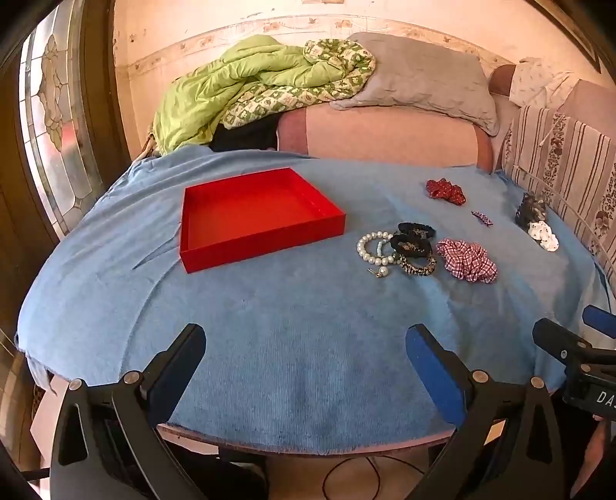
Estimate the extra distance from the camera to the grey pillow at pixel 416,77 compared with the small purple clip at pixel 482,218. 18.0 cm
What's the length of the vector from the spot at 472,123 to the red-checked scrunchie at pixel 467,262? 75.6 cm
dist the green quilt at pixel 230,89 to the blue cloth at pixel 289,327? 81.2 cm
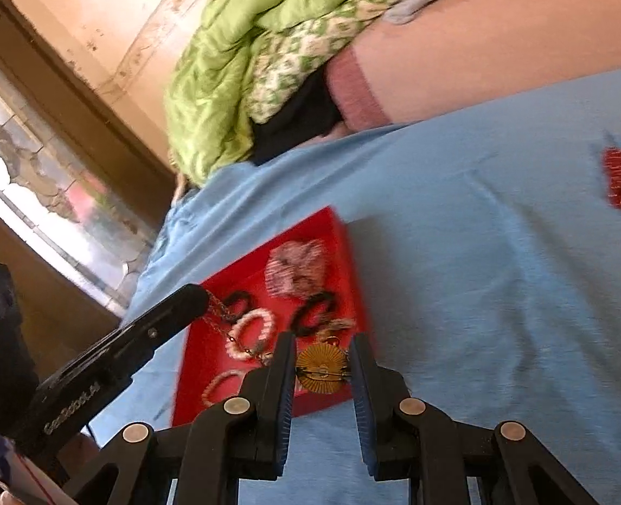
Estimate the extra distance from the camera to the tray at pixel 347,279 compared with the round gold pendant at pixel 322,368. 19.7 cm
What's the length of the vector from the round gold pendant at pixel 322,368 to the spot at 583,172? 31.5 cm
dist the spot at 166,210 to the tray at pixel 347,279? 111.7 cm
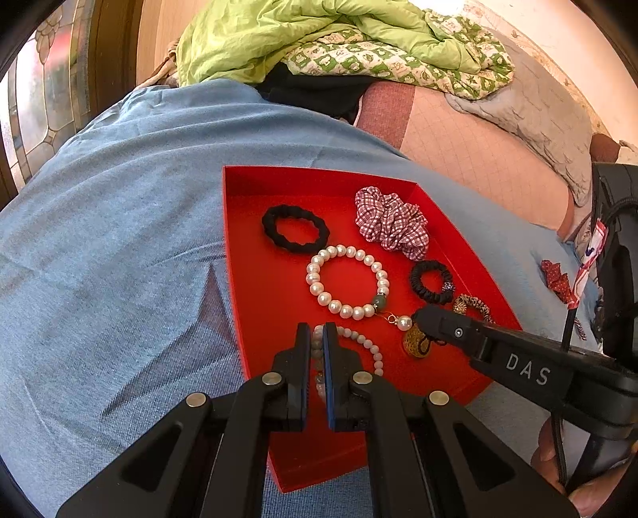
Estimate the extra distance from the camera to the spot at 209,109 compared with the spot at 262,325. 15.9 cm
What's the length of the vector from the spot at 209,109 to the spot at 463,359? 46.8 cm
dist the spot at 262,325 to the spot at 383,205? 16.8 cm
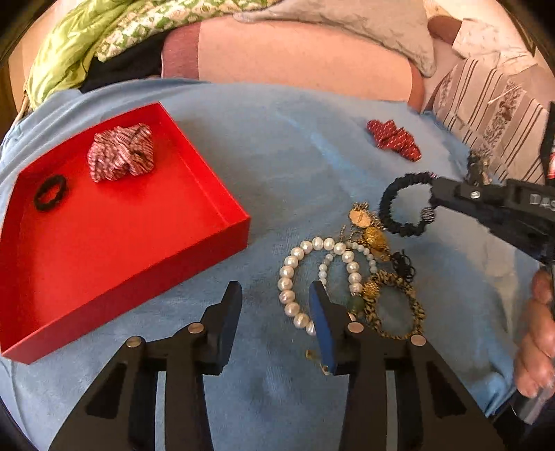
Estimate the extra distance from the camera to the spot at 327,278 compared with the red tray at pixel 208,257. 2.2 cm
What's the length of the vector from the spot at 392,223 to the red tray at pixel 208,257? 14.2 cm
dist the spot at 332,227 to the checked scrunchie at pixel 120,153? 20.8 cm
